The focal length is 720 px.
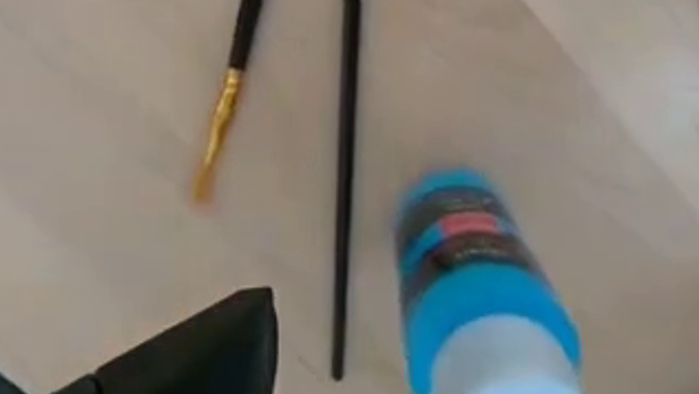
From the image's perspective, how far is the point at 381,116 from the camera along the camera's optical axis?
0.20m

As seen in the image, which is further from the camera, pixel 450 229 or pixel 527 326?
pixel 450 229

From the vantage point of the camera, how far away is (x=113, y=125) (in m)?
0.20

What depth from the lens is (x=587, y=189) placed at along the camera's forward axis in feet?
0.68

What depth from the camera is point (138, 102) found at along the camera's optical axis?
20.1cm

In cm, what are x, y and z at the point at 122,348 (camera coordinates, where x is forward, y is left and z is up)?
(22.6, 6.8, -4.6)

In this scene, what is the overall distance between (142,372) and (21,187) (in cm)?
15.0

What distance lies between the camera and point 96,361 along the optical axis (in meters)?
0.23

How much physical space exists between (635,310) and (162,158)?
0.496 ft

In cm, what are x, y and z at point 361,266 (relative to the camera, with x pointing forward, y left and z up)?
(21.6, -0.4, -2.1)

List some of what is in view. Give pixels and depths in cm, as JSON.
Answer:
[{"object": "blue paint bottle", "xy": [478, 333], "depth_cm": 13.1}]

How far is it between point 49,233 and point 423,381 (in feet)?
0.42

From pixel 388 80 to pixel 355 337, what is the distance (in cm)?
8.1

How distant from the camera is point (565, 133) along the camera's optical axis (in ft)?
0.66

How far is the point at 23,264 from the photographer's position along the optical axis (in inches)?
8.56

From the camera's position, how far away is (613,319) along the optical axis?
0.723ft

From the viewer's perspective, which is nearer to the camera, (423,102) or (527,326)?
(527,326)

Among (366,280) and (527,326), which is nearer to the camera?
(527,326)
